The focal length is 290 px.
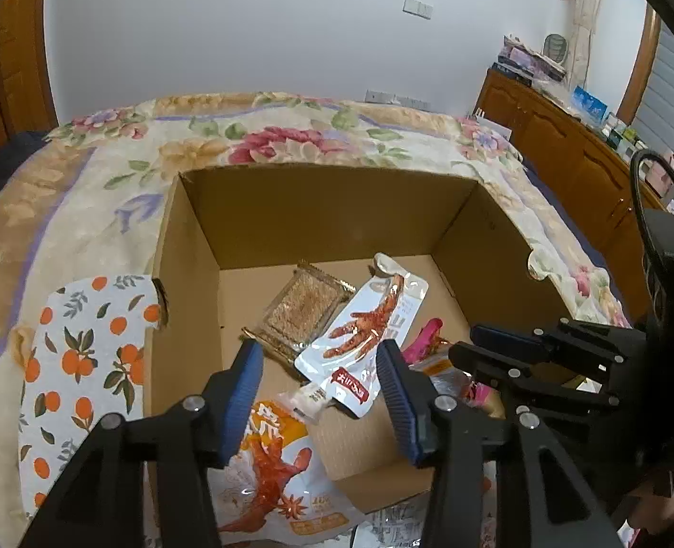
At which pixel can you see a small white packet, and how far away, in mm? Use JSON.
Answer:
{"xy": [309, 395], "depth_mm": 200}

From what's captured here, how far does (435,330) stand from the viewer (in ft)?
0.94

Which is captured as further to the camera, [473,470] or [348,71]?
[348,71]

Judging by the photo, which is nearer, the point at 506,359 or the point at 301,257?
the point at 506,359

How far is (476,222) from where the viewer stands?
303 mm

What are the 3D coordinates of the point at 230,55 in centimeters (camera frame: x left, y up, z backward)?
(50.9, 108.5, -108.1)

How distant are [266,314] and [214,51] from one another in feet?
4.81

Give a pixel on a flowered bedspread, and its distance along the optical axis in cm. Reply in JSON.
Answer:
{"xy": [275, 141], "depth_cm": 55.7}

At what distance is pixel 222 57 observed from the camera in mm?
1076

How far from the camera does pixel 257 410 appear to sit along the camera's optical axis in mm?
180

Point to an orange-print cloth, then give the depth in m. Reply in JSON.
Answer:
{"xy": [81, 364], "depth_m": 0.194}

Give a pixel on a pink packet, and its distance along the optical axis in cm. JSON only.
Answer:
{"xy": [428, 331], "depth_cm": 29.0}

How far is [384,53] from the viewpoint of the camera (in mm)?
1255

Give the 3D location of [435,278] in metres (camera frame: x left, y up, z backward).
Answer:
(-0.124, -0.006, -0.357)

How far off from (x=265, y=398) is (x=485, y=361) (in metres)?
0.18

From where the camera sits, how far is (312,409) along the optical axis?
0.620 feet

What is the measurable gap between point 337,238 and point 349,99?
1.49 metres

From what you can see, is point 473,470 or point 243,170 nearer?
point 473,470

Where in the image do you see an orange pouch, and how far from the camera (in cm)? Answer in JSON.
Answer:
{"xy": [272, 469], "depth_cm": 12.1}

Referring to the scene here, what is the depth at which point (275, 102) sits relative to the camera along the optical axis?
64.7cm

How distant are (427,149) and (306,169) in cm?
55.0

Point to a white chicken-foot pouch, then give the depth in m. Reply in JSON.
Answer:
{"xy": [362, 331], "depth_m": 0.269}

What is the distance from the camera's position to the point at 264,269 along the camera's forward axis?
1.020 feet
